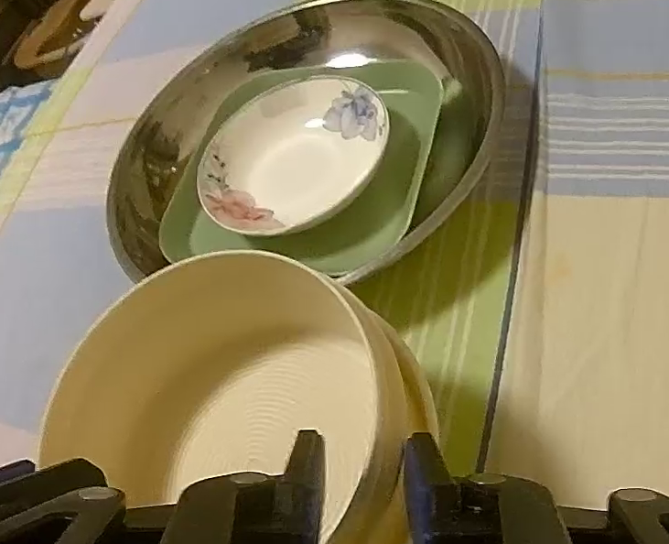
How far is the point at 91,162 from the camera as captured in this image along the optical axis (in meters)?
0.447

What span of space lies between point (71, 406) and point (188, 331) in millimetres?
42

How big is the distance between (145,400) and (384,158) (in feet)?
0.558

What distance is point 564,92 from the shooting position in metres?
0.320

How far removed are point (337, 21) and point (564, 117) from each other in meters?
0.143

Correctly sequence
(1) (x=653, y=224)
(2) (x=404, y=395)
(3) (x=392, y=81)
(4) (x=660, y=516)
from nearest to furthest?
(4) (x=660, y=516), (2) (x=404, y=395), (1) (x=653, y=224), (3) (x=392, y=81)

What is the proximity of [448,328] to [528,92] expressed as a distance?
0.136m

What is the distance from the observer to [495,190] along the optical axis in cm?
30.6

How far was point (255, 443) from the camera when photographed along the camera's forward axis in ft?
0.634

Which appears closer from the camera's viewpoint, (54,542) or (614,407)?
(54,542)

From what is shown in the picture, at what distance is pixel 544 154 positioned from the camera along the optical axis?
0.990 feet

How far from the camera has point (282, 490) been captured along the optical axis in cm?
10.0

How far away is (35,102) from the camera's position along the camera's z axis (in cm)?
115.2

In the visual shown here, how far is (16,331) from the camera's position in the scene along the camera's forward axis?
0.382 meters

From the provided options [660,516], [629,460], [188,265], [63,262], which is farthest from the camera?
[63,262]

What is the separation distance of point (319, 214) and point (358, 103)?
0.248 feet

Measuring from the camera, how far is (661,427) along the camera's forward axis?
218 millimetres

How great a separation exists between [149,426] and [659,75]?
0.918ft

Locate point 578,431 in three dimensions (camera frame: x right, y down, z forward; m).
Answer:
(0.087, 0.057, 0.231)

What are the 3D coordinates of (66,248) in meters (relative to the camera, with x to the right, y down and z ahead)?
(-0.167, -0.015, 0.404)

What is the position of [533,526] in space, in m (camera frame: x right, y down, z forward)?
(0.025, 0.033, 0.081)

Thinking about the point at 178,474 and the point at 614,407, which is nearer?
the point at 178,474

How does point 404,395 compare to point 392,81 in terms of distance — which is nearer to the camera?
point 404,395
